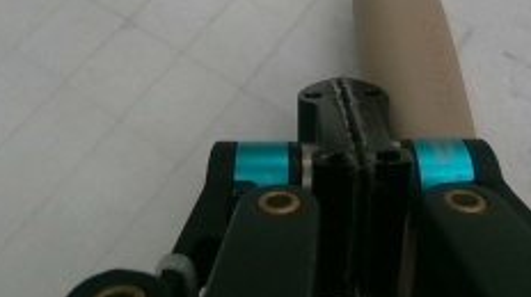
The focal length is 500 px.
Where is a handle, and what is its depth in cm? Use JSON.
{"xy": [408, 53], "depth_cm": 9.0}
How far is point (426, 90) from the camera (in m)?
0.09
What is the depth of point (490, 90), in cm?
11.9
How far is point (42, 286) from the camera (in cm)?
10.2
